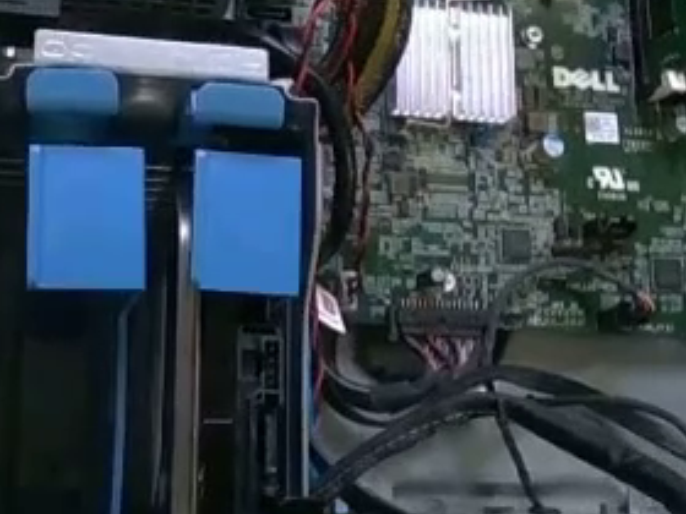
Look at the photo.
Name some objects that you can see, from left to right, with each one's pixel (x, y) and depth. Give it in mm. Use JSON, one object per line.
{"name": "black cable", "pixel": [380, 397], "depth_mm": 313}
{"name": "black cable", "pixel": [493, 319], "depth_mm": 323}

